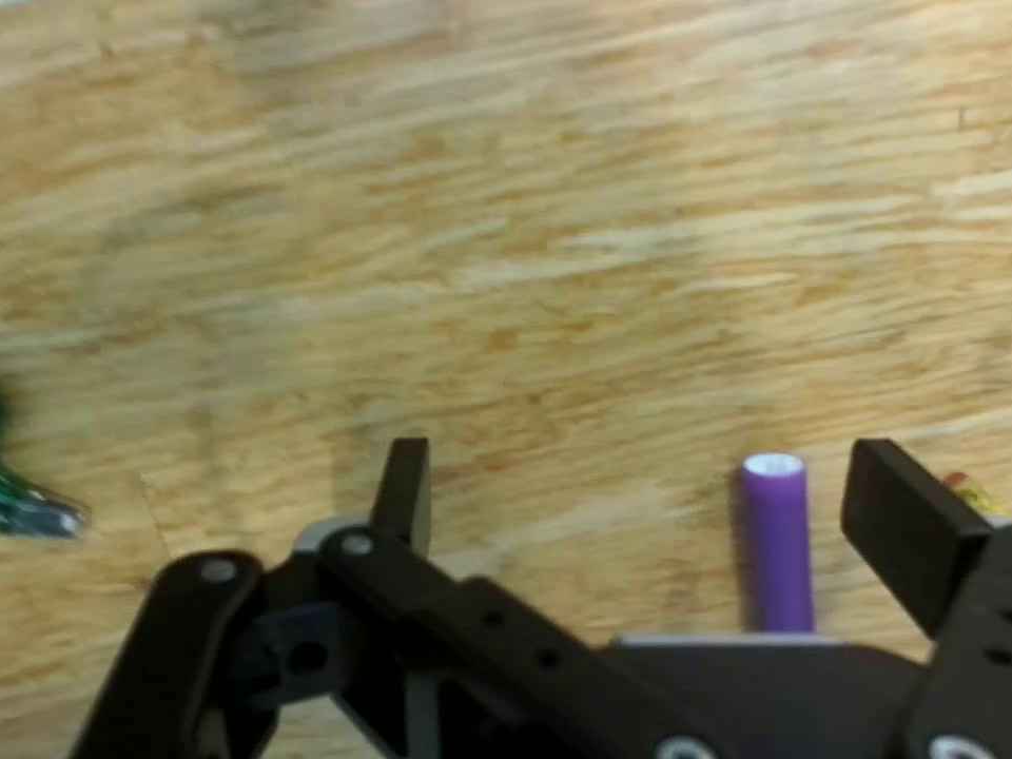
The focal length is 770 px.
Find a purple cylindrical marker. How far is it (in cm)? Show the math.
Position in the image: (771, 470)
Endpoints: (748, 545), (808, 541)
Size in pixels = √((808 - 748)² + (545 - 541)²) = 60 px
Real size ≈ 1.8 cm
Depth = focal length × real size / size in pixels = 770 × 1.8 / 60 = 23.1 cm
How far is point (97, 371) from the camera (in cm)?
24.2
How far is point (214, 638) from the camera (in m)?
0.094
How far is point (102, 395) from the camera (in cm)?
24.4
